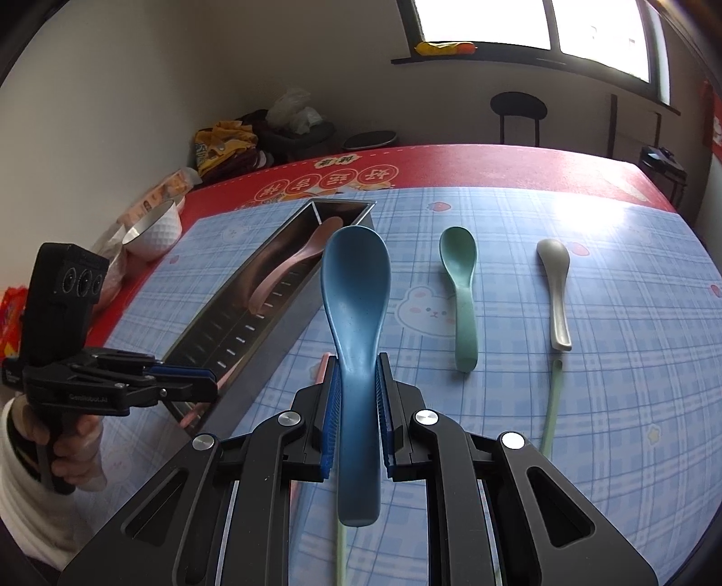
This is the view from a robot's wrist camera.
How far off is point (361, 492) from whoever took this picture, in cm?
about 8.6 centimeters

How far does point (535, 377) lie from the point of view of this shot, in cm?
about 16.8 centimeters

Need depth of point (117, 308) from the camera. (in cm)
about 38.5 centimeters

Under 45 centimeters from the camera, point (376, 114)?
nope

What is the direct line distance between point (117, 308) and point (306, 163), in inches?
about 20.1 inches

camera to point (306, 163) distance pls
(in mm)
about 579 millimeters

